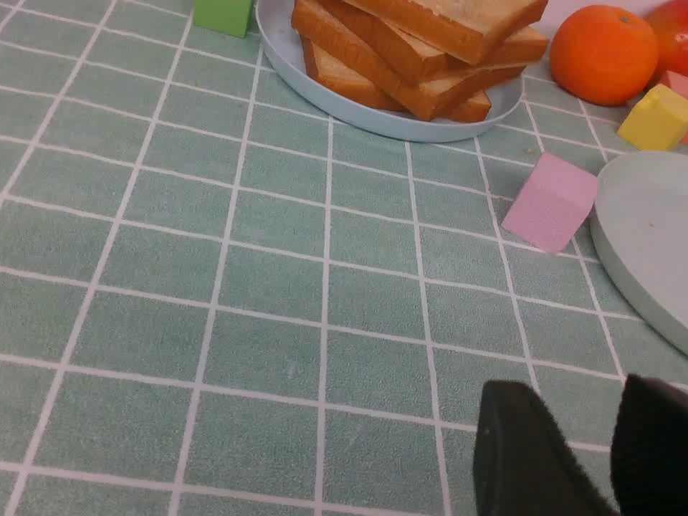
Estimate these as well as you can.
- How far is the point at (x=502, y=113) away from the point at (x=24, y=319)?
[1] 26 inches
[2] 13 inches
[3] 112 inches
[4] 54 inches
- [2] 13 inches
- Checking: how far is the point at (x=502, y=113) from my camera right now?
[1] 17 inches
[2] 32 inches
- [1] 17 inches
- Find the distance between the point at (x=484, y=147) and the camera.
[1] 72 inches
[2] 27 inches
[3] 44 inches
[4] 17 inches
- [4] 17 inches
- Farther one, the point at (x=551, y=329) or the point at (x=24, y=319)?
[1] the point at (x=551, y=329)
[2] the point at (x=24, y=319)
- [1] the point at (x=551, y=329)
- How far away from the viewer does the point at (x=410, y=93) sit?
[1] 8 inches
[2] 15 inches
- [2] 15 inches
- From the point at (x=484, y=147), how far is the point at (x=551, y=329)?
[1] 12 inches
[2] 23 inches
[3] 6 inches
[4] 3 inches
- [3] 6 inches
